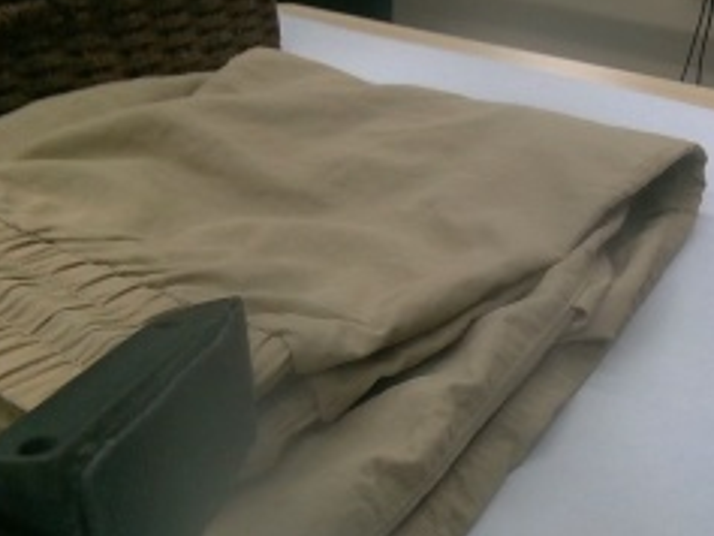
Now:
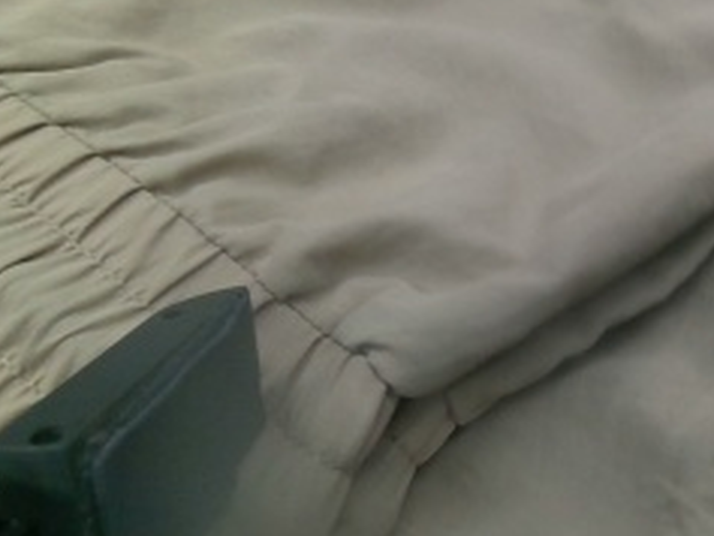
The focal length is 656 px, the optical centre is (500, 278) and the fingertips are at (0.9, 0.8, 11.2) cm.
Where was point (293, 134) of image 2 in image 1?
[234, 270]
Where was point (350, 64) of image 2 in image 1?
[272, 243]
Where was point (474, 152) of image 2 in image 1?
[345, 282]
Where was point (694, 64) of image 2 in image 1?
[475, 237]
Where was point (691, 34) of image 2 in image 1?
[476, 223]
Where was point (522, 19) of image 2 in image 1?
[382, 216]
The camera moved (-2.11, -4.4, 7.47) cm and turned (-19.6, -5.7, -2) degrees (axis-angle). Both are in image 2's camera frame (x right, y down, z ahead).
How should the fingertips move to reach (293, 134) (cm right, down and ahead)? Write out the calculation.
Same point in image 1: (234, 270)
Lens distortion: small
Corrected for the turn = (234, 270) rotated by (19.6, 5.7, 2) degrees = (297, 31)
Shift in y = 31 - 134 = -103 px
Pixels from centre = 31 - 278 = -247 px
Depth = (focal length · move down - pixels from centre · move ahead) / shift = (656 · (-4.4) - (-247) · 7.47) / (-103) = (-2886.4 - (-1845.09)) / (-103) = -1041.31 / (-103) = 10.1 cm
Right of the camera = (x - centre x) · depth / focal length = (293 - 500) · 10.1 / 656 = -3.2 cm
Down from the camera = (y - centre y) · depth / focal length = (134 - 278) · 10.1 / 656 = -2.2 cm
Offset = (right, down, depth) - fingertips = (-3.2, -2.2, 10.1) - (0.9, 0.8, 11.2) = (-4.1, -3.0, -1.1) cm
Between the fingers? no
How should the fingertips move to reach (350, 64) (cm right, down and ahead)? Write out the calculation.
Same point in image 1: (272, 243)
Lens distortion: small
Corrected for the turn = (272, 243) rotated by (19.6, 5.7, 2) degrees = (333, 1)
Shift in y = 1 - 64 = -63 px
Pixels from centre = 1 - 278 = -277 px
Depth = (focal length · move down - pixels from centre · move ahead) / shift = (656 · (-4.4) - (-277) · 7.47) / (-63) = (-2886.4 - (-2069.19)) / (-63) = -817.21 / (-63) = 13.0 cm
Right of the camera = (x - centre x) · depth / focal length = (350 - 500) · 13.0 / 656 = -3.0 cm
Down from the camera = (y - centre y) · depth / focal length = (64 - 278) · 13.0 / 656 = -4.2 cm
Offset = (right, down, depth) - fingertips = (-3.0, -4.2, 13.0) - (0.9, 0.8, 11.2) = (-3.9, -5.0, 1.8) cm
Between the fingers? no
